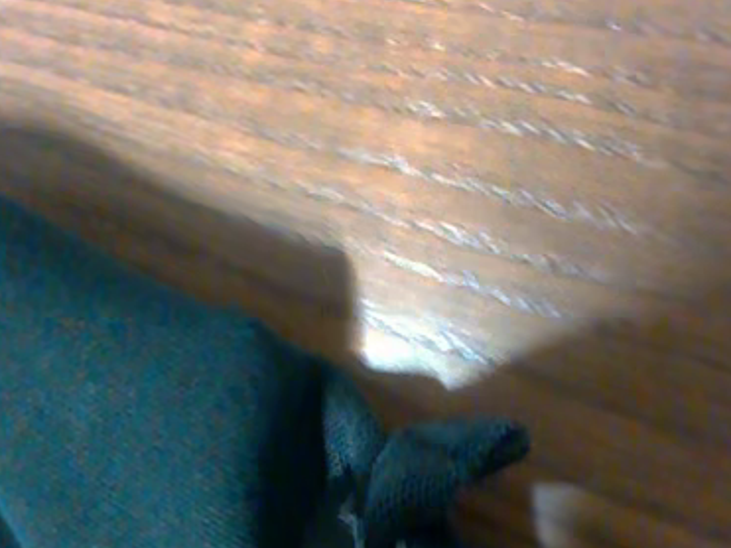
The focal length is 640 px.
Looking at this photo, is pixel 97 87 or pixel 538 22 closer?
pixel 538 22

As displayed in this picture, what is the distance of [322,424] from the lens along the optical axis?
0.10 metres

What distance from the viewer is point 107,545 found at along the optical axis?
0.317 feet

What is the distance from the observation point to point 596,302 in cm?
8.6

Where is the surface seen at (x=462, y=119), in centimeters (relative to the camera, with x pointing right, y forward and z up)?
(1.4, 9.4, 2.3)

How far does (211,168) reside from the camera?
0.11 m

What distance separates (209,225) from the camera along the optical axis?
0.11 meters

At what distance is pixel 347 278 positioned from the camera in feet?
0.33

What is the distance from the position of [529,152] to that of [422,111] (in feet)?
0.06

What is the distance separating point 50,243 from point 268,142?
4.3cm

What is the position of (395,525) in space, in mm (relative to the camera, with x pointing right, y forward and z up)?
(4, 77, -31)

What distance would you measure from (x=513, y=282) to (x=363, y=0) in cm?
4.9

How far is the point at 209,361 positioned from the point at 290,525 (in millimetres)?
26

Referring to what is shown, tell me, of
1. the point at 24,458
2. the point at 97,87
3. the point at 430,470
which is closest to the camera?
the point at 430,470

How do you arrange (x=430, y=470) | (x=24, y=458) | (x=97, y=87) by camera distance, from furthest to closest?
(x=97, y=87) → (x=24, y=458) → (x=430, y=470)

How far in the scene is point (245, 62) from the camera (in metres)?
0.11

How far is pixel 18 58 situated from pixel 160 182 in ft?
0.15

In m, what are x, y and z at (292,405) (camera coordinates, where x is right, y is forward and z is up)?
(-0.010, 0.092, -0.019)

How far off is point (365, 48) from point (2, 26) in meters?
0.08

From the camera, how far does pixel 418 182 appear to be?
9.7 cm

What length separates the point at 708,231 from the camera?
8.1 cm

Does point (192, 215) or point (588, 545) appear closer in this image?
point (588, 545)

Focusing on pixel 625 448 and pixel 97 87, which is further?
pixel 97 87
